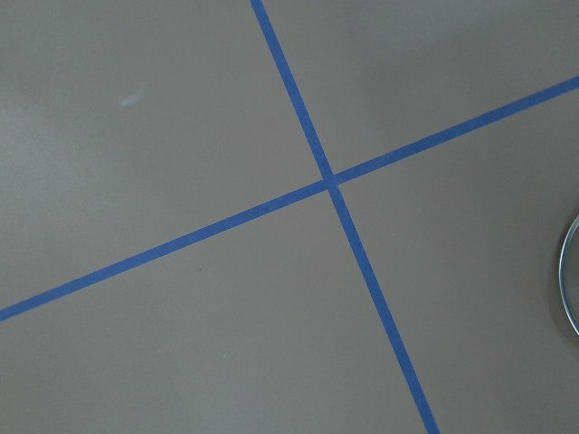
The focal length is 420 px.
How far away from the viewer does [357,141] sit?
1.248 feet

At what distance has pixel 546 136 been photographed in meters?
0.371

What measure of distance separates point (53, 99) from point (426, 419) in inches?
17.70

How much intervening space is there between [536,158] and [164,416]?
1.326 ft

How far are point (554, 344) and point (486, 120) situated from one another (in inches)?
8.06

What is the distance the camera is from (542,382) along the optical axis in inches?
14.24

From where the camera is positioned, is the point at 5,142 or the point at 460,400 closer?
the point at 460,400

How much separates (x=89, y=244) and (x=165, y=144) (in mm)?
117

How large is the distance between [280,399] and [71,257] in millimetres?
232

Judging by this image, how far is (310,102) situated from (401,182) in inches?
4.31

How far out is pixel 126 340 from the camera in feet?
1.258

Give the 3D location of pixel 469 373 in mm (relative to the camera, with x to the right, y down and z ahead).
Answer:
(156, 135, 365)

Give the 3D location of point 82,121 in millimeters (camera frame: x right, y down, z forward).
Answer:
(-195, -92, 395)

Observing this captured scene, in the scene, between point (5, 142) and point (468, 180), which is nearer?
point (468, 180)

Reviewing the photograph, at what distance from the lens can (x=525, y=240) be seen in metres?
0.368

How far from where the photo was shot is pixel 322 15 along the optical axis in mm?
387

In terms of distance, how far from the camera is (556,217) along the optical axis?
0.368m

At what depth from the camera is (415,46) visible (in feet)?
1.251

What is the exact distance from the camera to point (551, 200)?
1.209 feet

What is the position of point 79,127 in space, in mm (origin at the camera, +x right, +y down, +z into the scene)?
(-198, -87, 395)
